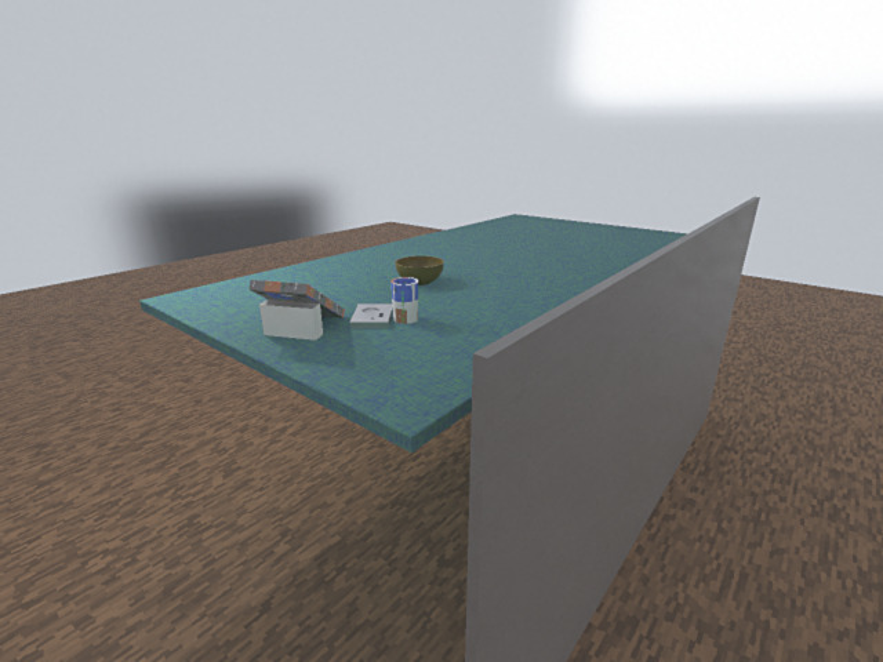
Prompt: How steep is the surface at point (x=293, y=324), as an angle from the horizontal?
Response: 90°

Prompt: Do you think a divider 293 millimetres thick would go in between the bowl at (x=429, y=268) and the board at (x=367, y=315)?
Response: nope

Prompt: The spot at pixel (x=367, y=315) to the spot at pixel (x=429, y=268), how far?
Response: 289 millimetres

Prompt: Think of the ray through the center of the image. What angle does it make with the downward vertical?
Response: 68°

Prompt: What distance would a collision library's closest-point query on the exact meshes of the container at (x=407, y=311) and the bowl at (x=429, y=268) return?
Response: 201 millimetres

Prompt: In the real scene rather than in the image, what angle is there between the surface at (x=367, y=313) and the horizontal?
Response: 3°

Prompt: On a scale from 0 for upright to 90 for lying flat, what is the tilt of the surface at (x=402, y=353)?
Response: 90°

